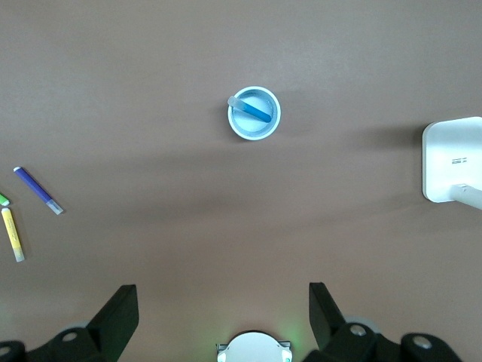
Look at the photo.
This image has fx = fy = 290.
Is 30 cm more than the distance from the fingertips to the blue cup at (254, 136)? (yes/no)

no

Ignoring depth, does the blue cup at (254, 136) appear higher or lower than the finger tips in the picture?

higher

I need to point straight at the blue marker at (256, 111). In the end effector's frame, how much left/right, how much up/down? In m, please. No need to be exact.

0.04 right; 0.15 up

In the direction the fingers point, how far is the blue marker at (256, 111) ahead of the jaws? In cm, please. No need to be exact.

42

